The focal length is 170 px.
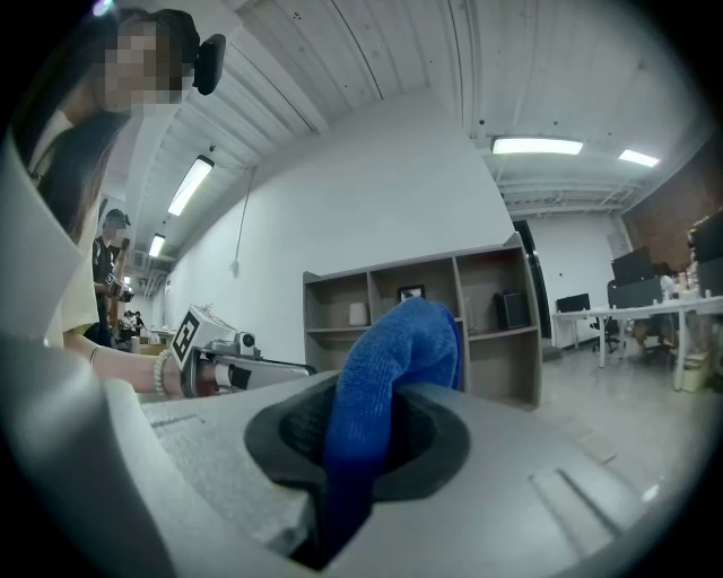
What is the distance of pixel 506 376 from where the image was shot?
1.659 ft

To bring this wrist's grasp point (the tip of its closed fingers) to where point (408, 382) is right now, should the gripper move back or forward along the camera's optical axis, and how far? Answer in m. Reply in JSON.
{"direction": "back", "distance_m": 0.018}

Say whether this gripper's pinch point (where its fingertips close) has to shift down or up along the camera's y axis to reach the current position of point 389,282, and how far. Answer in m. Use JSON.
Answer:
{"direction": "up", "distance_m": 0.080}

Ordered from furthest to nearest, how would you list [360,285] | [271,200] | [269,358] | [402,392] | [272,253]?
[271,200], [272,253], [269,358], [360,285], [402,392]

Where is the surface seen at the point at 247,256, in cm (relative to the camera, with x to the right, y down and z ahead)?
(-98.0, -27.3, 127.4)

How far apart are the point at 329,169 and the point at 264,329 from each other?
121.8cm

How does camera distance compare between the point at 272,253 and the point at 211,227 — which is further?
the point at 211,227

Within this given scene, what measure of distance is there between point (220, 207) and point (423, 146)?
2.565m

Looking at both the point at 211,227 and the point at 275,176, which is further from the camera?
the point at 211,227

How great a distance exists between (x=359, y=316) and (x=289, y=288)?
1.915 feet

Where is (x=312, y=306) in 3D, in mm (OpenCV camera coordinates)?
(-237, 82, 772)

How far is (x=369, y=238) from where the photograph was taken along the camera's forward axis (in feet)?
2.808

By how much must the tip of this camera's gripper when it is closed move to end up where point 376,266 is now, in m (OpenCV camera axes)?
(0.058, -0.135, 0.527)

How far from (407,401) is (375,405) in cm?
1.8

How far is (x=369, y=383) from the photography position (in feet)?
0.230

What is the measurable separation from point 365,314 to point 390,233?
1.399ft

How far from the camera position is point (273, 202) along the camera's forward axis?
1.268 metres

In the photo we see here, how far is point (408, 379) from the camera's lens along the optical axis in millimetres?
91

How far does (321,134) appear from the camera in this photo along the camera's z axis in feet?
3.917

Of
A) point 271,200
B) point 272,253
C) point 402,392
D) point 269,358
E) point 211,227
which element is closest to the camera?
point 402,392

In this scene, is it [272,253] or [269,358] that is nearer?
[269,358]

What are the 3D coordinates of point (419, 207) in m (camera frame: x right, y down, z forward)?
(0.281, -0.408, 0.778)

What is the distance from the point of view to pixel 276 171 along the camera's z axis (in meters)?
1.380

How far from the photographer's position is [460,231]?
2.255 ft

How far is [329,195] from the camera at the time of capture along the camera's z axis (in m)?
1.023

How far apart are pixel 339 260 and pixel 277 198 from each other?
935 mm

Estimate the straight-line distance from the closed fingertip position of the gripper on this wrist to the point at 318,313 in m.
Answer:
0.737
